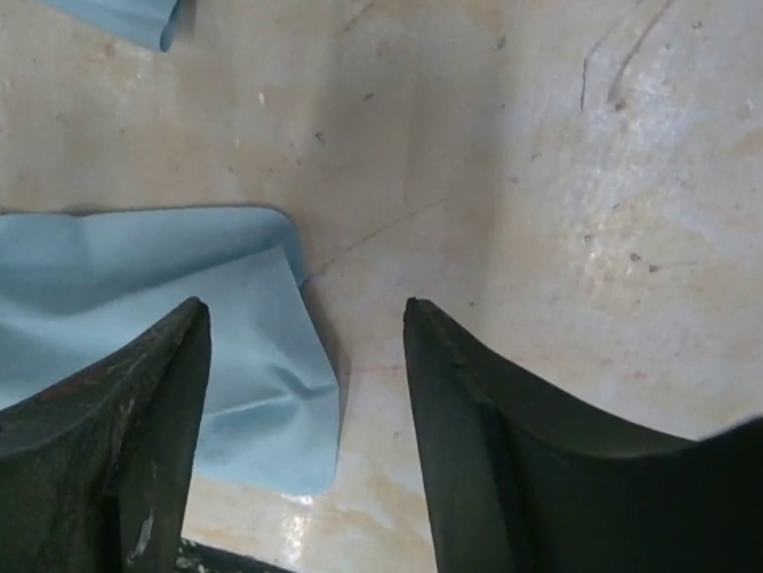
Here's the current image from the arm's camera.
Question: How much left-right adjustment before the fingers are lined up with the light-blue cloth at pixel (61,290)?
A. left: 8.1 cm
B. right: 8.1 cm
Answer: A. left: 8.1 cm

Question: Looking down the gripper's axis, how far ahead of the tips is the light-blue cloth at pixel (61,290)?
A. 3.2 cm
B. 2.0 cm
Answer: A. 3.2 cm

